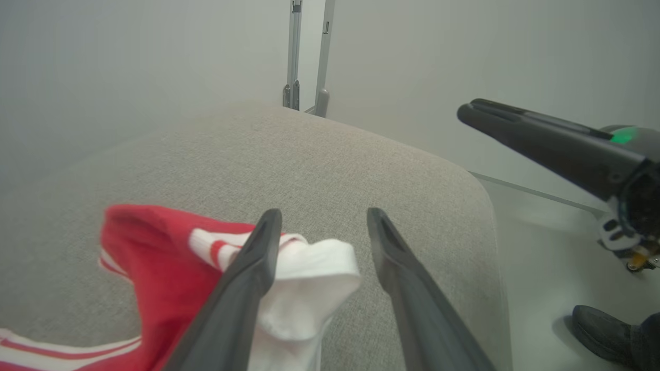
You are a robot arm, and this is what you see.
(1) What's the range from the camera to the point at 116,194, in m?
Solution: 0.235 m
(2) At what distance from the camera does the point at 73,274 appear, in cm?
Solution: 16.5 cm
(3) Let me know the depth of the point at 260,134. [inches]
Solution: 14.8 in
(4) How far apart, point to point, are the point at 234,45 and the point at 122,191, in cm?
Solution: 64.1 cm
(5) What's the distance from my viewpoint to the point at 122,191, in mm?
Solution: 240 mm
